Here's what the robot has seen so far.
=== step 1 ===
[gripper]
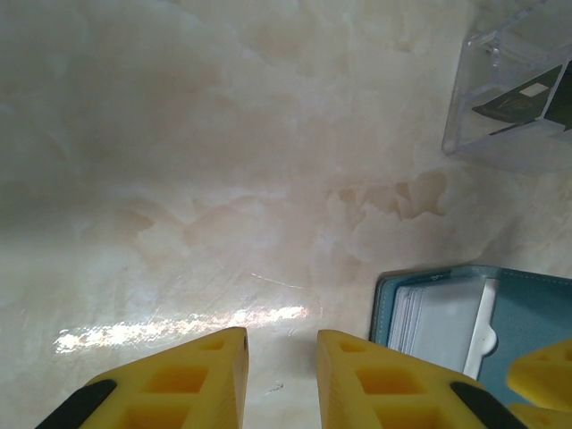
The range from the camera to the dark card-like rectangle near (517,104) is 18 cm.
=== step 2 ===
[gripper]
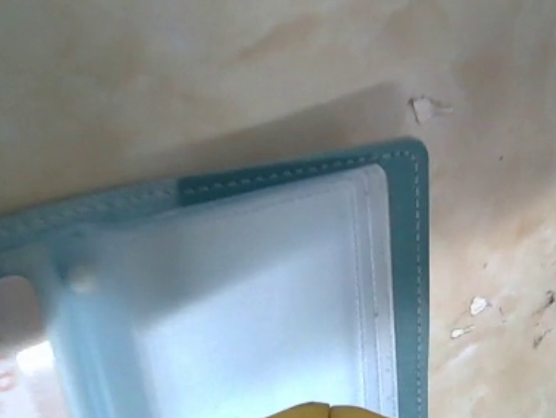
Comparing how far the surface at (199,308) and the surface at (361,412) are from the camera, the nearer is the surface at (361,412).
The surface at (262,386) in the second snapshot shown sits 13 cm from the camera.
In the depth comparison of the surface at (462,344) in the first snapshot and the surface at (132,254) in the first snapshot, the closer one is the surface at (132,254) in the first snapshot.
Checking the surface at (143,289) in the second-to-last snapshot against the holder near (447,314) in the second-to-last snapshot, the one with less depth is the surface at (143,289) in the second-to-last snapshot.
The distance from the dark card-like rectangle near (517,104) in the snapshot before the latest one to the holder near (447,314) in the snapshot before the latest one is 12 cm.
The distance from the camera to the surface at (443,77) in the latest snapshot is 15 cm.
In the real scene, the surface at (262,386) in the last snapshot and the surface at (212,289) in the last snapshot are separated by 3 cm, point to point.
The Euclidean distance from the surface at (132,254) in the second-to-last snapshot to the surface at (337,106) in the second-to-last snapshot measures 11 cm.
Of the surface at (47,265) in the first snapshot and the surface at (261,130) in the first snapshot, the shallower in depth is the surface at (47,265) in the first snapshot.
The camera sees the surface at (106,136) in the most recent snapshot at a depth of 12 cm.
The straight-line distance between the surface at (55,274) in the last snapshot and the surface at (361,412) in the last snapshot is 6 cm.
